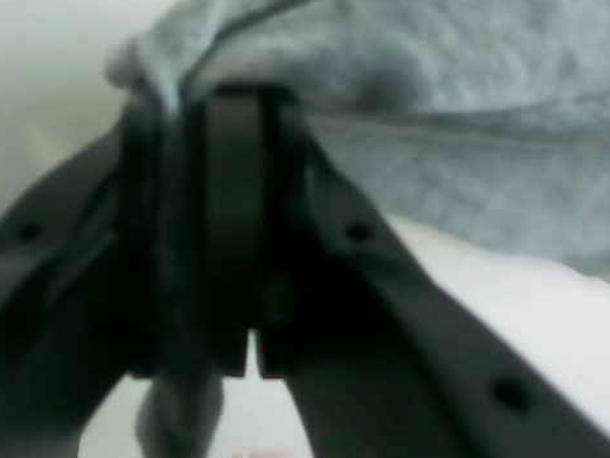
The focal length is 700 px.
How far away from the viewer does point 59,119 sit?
604 mm

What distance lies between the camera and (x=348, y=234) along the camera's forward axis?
92 millimetres

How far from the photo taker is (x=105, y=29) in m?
0.536

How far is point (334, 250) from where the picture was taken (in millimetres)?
86

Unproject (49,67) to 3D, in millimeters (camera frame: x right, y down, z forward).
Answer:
(-218, -138, 566)

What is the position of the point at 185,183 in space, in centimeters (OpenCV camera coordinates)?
(-1.8, -0.7, 10.0)

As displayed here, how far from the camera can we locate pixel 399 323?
7.5 cm

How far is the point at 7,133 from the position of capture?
61.3cm

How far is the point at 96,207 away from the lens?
91mm

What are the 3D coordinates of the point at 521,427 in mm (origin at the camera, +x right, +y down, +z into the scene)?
(18, 17, 65)

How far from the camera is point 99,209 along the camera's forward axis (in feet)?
0.296

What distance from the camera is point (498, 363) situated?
0.072 m
